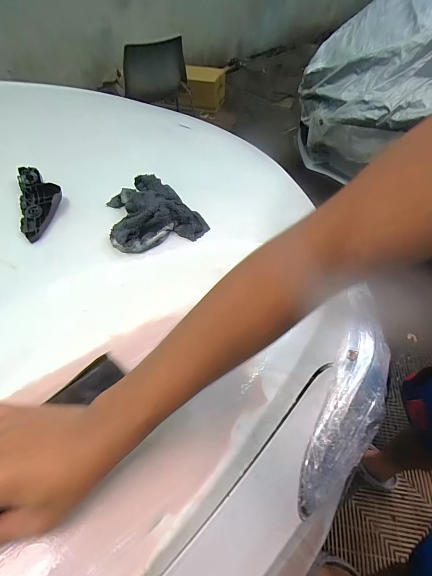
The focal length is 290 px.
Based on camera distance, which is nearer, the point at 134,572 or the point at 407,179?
the point at 407,179

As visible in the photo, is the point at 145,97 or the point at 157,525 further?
the point at 145,97

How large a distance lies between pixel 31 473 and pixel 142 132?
0.90m

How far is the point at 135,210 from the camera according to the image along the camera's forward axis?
484mm

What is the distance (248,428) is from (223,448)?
39 millimetres

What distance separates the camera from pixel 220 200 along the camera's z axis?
1093 millimetres

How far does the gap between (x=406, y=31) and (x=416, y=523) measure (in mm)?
1972

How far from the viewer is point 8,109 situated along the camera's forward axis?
0.84 meters

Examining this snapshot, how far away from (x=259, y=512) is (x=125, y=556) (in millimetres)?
164

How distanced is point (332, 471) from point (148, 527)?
0.883ft

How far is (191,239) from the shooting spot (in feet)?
1.68

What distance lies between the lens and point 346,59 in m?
1.43

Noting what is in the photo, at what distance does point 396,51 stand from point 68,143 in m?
1.38

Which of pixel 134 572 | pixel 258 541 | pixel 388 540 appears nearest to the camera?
pixel 134 572

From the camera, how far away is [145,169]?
96.8cm

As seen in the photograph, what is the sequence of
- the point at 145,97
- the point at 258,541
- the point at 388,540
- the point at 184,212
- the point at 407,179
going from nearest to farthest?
the point at 407,179, the point at 258,541, the point at 184,212, the point at 388,540, the point at 145,97

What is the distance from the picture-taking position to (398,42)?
126.4cm

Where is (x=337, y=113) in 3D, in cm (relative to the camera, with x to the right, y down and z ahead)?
(58.9, -84.9, 142.0)

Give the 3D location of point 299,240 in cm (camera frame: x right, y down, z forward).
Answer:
(6.4, -3.6, 22.6)

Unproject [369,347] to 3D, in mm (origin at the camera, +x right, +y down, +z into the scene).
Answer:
(265, 102, 504)

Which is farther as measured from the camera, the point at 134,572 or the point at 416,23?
the point at 416,23

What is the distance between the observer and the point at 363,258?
0.20m

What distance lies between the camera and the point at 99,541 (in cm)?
25.3
